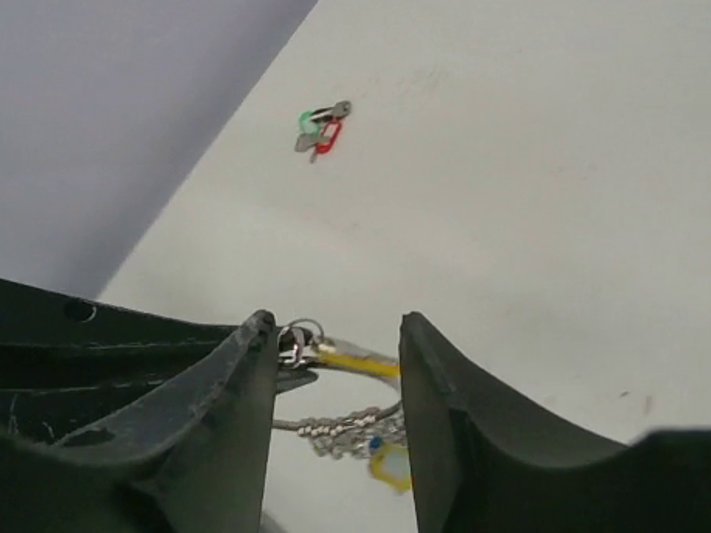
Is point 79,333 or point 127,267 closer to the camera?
point 79,333

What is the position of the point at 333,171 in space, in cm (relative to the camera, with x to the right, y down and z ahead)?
(-2.5, -10.8, 68.3)

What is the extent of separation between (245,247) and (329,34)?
0.328 m

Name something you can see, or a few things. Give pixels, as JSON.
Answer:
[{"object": "bead chain", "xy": [330, 425]}]

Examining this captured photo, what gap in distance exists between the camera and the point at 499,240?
0.546 m

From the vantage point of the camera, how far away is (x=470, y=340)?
515 millimetres

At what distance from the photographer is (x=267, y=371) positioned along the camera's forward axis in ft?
0.408

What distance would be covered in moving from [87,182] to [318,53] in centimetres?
34.7

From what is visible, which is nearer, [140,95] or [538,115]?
[538,115]

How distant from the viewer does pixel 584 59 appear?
599 millimetres

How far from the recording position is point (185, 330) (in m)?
0.199

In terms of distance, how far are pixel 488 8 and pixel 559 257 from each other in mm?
346

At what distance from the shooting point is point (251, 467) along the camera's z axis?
109mm

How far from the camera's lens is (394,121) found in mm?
677

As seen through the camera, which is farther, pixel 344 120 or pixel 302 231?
pixel 344 120

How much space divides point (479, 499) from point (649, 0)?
66.7cm

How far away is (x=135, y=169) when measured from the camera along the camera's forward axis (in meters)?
0.811

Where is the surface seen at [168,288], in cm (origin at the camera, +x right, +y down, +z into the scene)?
(-22.3, 2.7, 71.5)
